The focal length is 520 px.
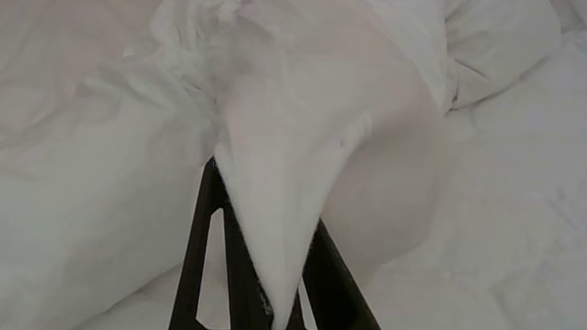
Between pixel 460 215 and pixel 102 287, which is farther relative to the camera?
pixel 460 215

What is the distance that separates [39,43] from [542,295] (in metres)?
1.11

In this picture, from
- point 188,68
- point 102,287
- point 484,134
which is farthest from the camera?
point 484,134

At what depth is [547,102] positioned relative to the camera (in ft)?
3.20

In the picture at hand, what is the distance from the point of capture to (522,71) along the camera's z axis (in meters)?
1.02

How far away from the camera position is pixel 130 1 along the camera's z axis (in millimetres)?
1398

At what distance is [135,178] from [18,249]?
0.472ft

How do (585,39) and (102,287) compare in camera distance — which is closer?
(102,287)

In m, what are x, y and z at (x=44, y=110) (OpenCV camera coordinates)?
(-0.441, -0.097, 0.865)

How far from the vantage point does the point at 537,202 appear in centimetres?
75.4

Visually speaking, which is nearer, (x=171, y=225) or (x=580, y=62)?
(x=171, y=225)

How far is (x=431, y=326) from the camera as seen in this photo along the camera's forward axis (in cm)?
57.0

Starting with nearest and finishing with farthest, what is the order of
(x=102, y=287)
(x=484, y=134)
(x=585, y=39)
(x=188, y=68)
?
1. (x=102, y=287)
2. (x=188, y=68)
3. (x=484, y=134)
4. (x=585, y=39)

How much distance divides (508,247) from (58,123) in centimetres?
57.6

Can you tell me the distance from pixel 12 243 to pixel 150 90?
0.855 feet

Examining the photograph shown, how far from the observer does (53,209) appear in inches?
19.97

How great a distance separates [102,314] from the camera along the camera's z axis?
1.808 ft

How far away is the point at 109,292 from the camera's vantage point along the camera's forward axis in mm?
512

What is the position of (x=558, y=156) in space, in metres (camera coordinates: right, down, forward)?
(0.391, -0.011, 0.844)

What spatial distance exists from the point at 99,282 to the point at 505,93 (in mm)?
792

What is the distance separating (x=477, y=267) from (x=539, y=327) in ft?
0.32

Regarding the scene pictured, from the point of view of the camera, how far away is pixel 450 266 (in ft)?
2.13

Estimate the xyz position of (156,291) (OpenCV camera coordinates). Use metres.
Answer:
(-0.161, 0.147, 0.582)
